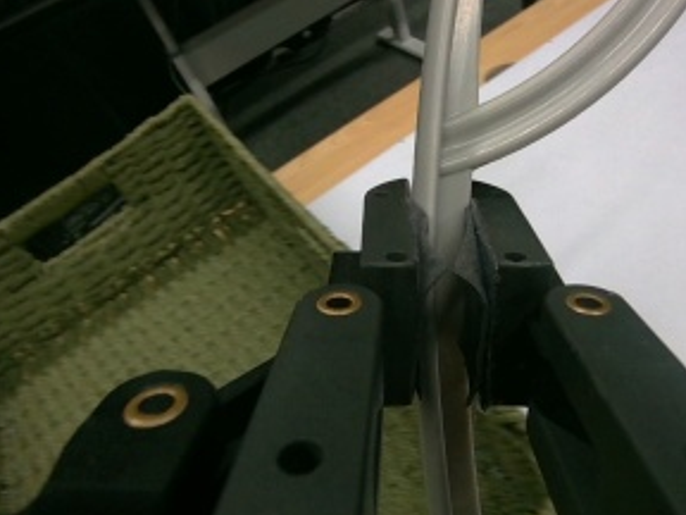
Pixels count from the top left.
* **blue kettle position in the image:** not in this picture
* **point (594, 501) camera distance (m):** 0.06
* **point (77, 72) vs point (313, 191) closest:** point (313, 191)
